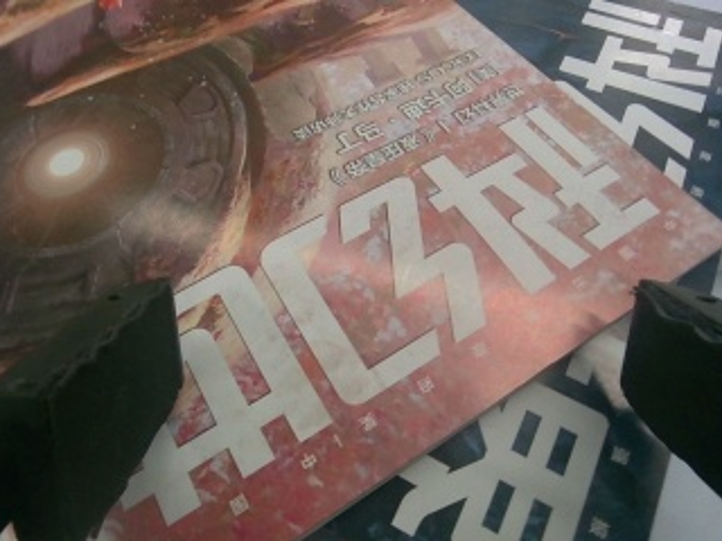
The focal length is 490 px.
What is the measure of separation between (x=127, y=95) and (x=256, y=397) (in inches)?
3.64

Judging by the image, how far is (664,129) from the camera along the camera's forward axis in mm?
133

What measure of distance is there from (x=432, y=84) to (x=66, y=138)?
0.318ft

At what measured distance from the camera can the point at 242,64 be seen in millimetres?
138

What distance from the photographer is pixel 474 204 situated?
0.372 ft

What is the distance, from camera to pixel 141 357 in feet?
0.232

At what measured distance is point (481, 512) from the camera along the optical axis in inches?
3.78

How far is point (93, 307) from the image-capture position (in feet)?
0.234

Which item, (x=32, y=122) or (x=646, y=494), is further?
(x=32, y=122)

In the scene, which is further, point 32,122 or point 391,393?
point 32,122

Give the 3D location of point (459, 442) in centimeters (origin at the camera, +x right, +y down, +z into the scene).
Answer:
(2.0, 3.5, 10.0)

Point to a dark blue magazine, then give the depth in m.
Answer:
(560, 451), 0.099 m

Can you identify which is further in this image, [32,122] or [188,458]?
[32,122]

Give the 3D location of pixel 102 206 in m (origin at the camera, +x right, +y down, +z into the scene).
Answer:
(-0.061, -0.015, 0.115)

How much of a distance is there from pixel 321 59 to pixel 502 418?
106 millimetres

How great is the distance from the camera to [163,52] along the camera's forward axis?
0.141 meters

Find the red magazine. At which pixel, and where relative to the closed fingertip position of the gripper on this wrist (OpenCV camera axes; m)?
[332,226], offset (-0.014, -0.016, -0.002)

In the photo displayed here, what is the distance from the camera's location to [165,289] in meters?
0.078

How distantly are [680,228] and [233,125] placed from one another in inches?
4.31
